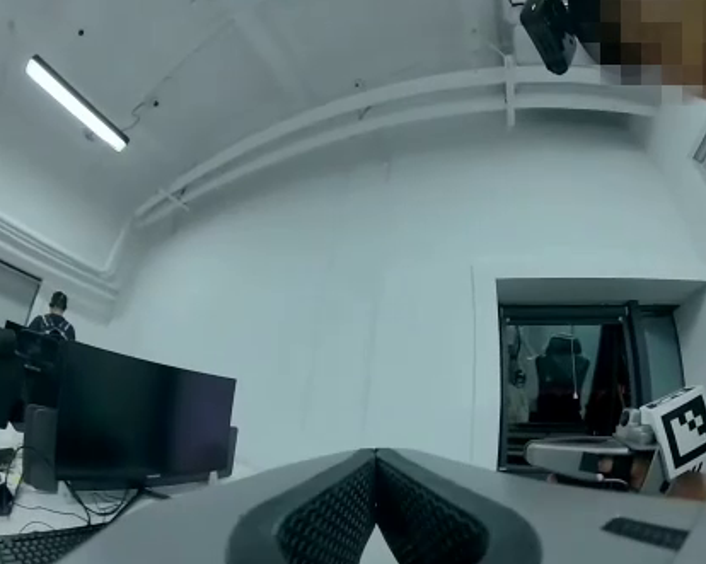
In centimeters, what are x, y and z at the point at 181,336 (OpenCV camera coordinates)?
(-144.0, 41.2, 193.4)

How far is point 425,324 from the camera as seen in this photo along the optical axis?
1.13 metres

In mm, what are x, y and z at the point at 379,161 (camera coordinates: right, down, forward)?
(179, -886, 1824)

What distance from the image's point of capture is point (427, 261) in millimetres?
1282

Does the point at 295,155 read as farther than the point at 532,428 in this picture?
Yes

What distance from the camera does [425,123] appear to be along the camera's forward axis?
1855mm

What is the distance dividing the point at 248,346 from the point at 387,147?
1.72 m

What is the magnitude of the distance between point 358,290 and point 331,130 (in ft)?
3.69

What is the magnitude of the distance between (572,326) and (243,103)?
9.861 ft

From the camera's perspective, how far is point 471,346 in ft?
3.23

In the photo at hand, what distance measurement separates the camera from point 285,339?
1434 mm

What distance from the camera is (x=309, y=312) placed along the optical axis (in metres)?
1.44

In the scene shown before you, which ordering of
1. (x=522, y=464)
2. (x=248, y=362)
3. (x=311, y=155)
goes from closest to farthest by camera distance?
(x=522, y=464) → (x=248, y=362) → (x=311, y=155)

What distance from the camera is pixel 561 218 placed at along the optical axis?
3.606ft

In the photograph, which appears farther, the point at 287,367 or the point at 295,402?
the point at 287,367

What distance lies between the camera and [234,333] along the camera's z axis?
65.21 inches

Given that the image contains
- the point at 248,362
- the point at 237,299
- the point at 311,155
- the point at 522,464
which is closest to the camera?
the point at 522,464

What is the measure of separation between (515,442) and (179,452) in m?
1.43

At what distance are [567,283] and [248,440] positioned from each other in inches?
72.65

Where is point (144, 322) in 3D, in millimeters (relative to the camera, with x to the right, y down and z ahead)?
(-2245, 358, 2364)

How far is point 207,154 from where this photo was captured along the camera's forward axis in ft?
8.44

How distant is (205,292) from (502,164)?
235.3 centimetres
